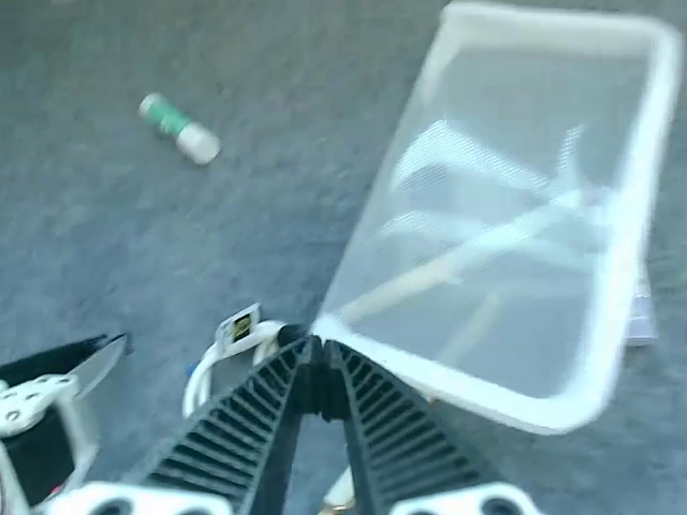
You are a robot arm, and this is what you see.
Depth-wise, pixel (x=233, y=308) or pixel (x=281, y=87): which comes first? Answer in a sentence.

Pretty sure it's pixel (x=233, y=308).

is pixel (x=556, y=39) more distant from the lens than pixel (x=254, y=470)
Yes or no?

Yes

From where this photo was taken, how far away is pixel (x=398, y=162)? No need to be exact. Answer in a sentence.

It's about 278 mm away.

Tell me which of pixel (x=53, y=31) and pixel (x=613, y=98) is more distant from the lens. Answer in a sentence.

Pixel (x=53, y=31) is deeper.

